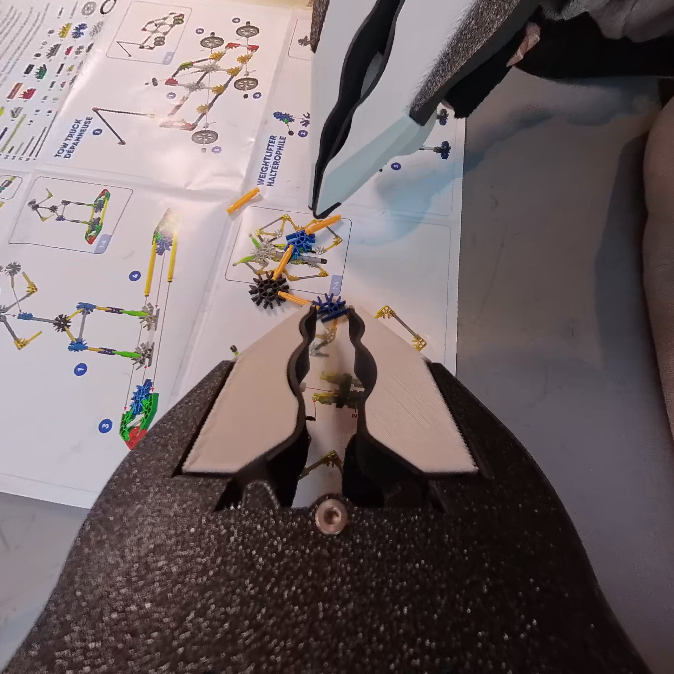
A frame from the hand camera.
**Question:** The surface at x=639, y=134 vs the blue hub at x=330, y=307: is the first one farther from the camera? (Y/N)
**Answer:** Y

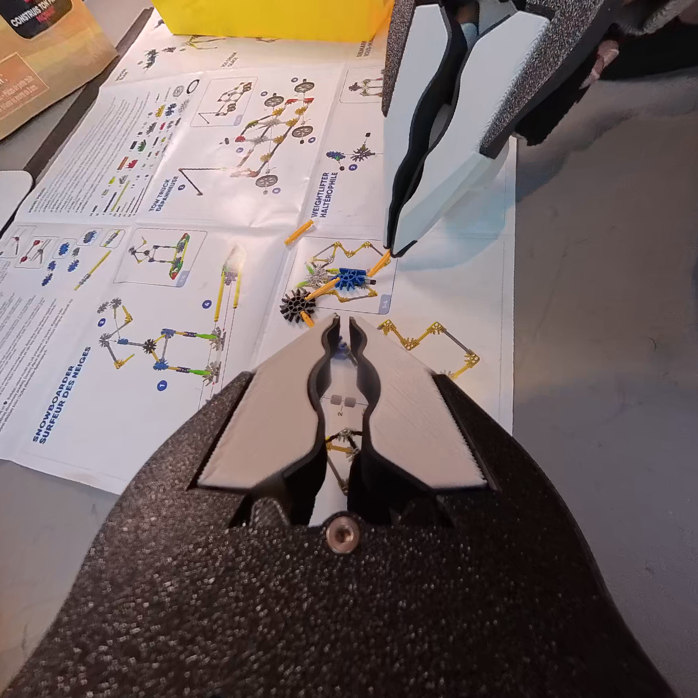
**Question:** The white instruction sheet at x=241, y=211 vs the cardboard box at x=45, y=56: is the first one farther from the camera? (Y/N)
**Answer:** N

